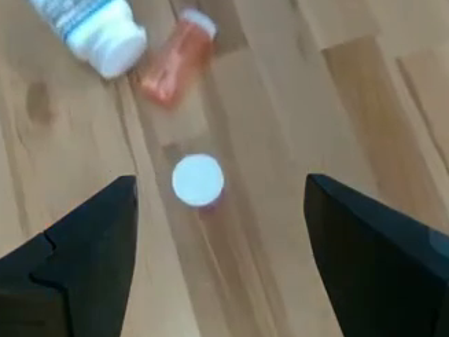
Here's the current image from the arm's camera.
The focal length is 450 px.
Relative to my fingertips, how far to the side is the labelled bottle at pixel [85, 13]? (Unit: centimeters)
Answer: left: 7.6 centimeters
How far ahead of the fingertips is the labelled bottle at pixel [85, 13], measured along the gripper's pointing direction? (Unit: centimeters)
Answer: about 19.5 centimeters
how far in front of the tool tip is the white-capped vial at pixel [198, 178], along the approach
(Unit: centimeters)
Answer: about 10.8 centimeters
